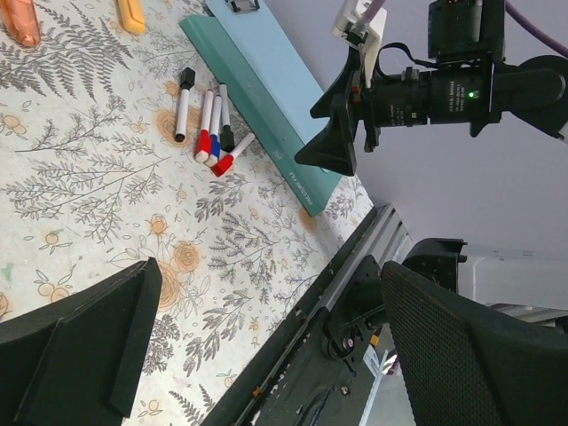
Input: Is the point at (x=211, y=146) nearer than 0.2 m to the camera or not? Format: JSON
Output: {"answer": false}
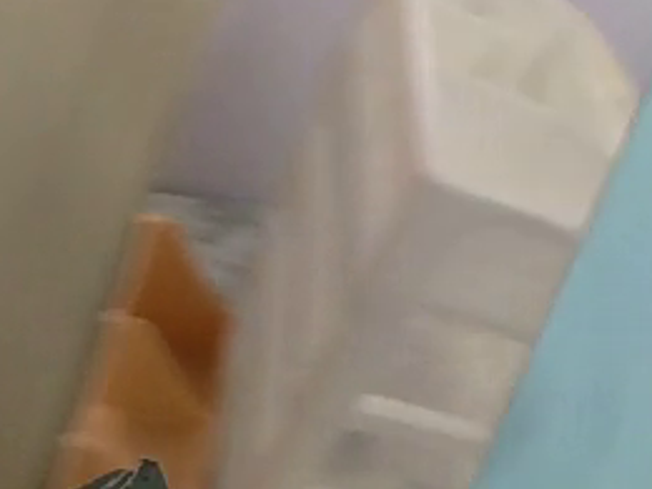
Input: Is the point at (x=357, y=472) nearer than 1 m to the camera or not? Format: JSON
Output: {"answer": true}
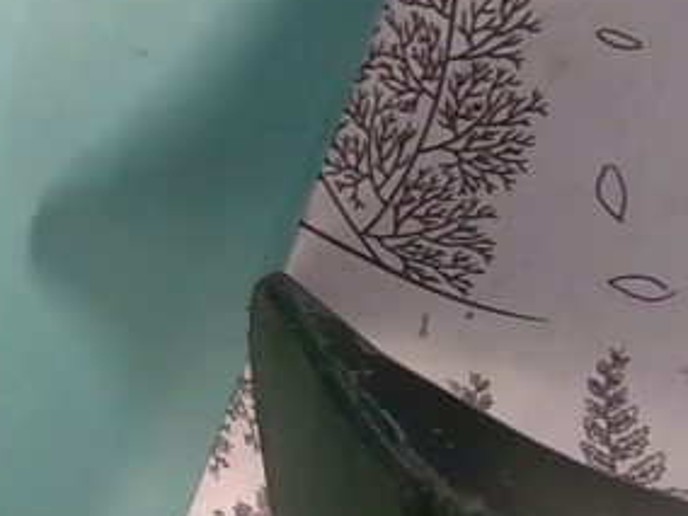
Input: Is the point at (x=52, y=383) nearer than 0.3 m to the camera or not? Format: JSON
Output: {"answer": true}
